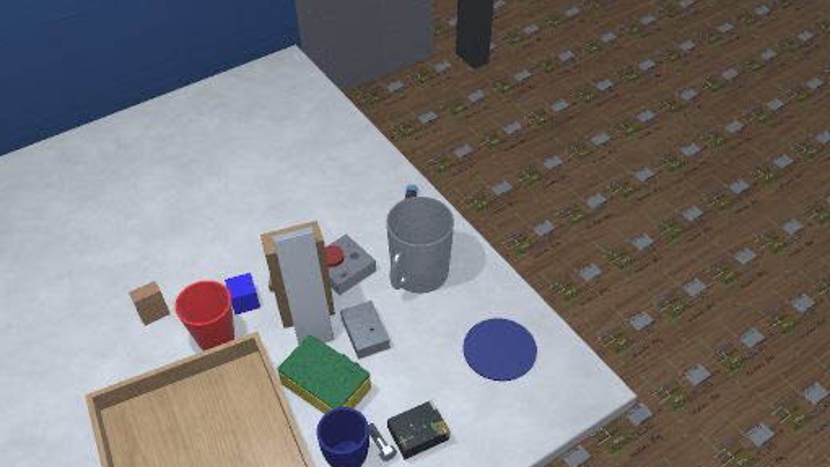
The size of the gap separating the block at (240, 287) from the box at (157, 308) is 3.3 inches.
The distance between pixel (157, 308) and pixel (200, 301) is 2.9 inches.
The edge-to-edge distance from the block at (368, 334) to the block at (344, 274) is 1.6 inches.
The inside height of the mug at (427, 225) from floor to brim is 3.9 inches.
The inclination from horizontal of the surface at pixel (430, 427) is 1°.
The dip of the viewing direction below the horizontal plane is 48°.
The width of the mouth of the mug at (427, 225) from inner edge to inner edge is 3.4 inches.
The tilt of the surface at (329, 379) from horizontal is 0°.
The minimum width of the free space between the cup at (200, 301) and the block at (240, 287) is 0.5 inches.
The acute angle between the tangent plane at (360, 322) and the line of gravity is 90°.
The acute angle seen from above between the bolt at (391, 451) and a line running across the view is 58°.
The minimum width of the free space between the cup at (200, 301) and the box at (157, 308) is 1.9 inches.
